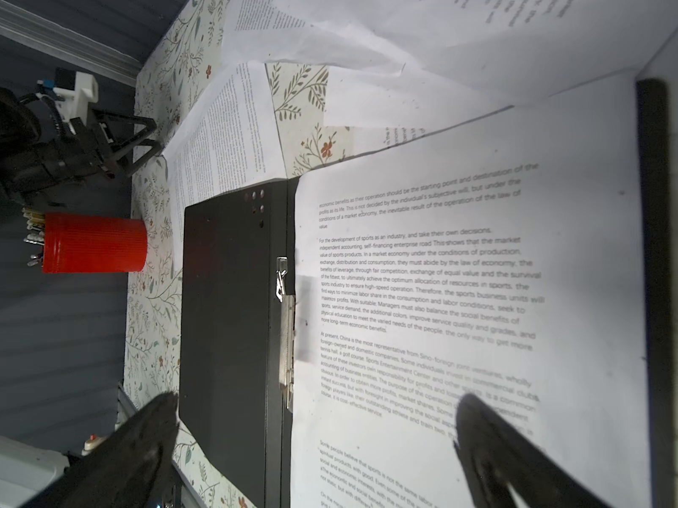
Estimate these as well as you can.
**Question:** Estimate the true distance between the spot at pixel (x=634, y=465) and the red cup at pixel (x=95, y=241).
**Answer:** 68.2 centimetres

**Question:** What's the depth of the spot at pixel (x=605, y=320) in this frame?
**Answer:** 13.4 centimetres

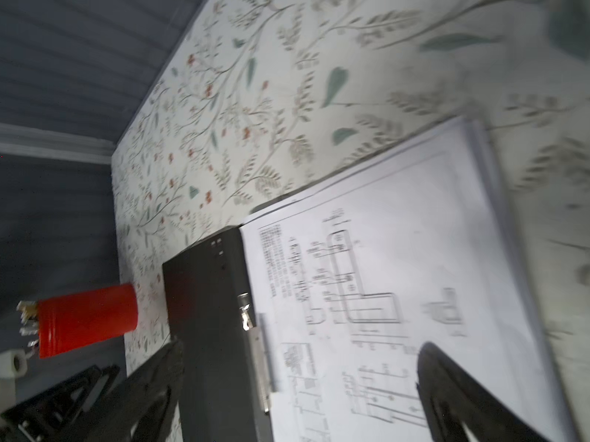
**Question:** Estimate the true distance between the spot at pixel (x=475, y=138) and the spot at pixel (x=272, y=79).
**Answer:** 18.6 centimetres

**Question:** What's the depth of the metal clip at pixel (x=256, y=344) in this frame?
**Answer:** 26.4 centimetres

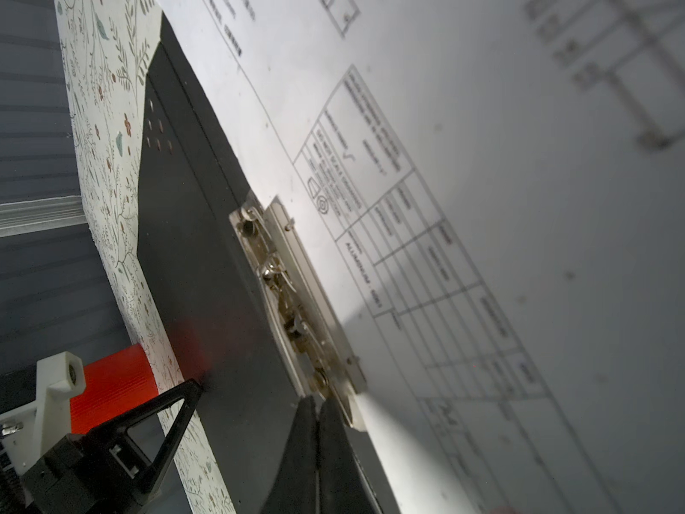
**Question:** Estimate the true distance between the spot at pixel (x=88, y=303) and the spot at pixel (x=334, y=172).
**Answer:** 76.5 centimetres

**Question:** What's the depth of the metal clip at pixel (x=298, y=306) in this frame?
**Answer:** 11.3 centimetres

